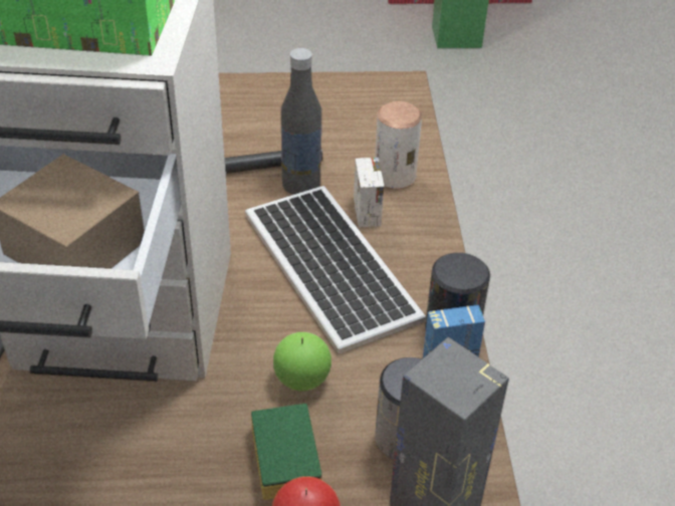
Prompt: How far from the keyboard seen at (x=333, y=269) is the box seen at (x=68, y=218) in cm?
Response: 49

Prompt: What's the depth of the box seen at (x=68, y=218) in this frame in cm?
Response: 95

Prompt: Guess how far the can seen at (x=398, y=143) is from the lens. Measure in cm.
Response: 146

Prompt: How far is the can seen at (x=398, y=143) located from point (x=219, y=385) in cm?
Response: 46

Prompt: how far point (x=67, y=216) from point (x=210, y=245)
Measure in cm.
Response: 29

Prompt: Estimate the camera's range to the keyboard seen at (x=333, y=269). Measure in cm.
Response: 137

Prompt: How far does the camera sit from point (x=121, y=190) in cm?
Response: 98

Prompt: How far is point (x=68, y=312) from me, looking through this camera in cm?
Response: 91

